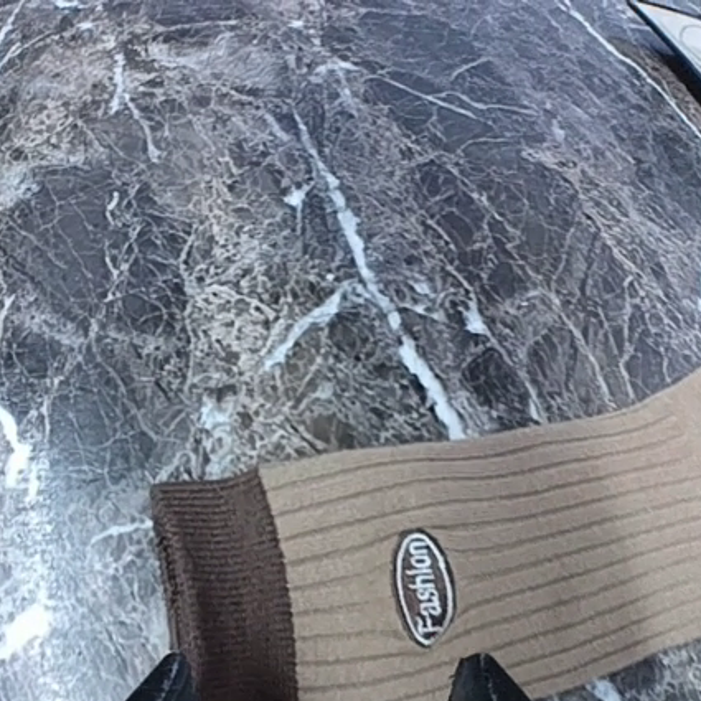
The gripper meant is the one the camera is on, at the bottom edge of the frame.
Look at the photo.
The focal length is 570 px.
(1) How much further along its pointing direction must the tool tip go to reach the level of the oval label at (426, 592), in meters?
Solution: 0.036 meters
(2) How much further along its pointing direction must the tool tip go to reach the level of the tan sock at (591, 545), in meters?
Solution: 0.047 meters
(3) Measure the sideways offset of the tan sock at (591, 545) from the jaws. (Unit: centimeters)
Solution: 7.2 centimeters to the right
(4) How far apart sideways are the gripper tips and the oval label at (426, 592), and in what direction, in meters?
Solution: 0.024 meters to the right
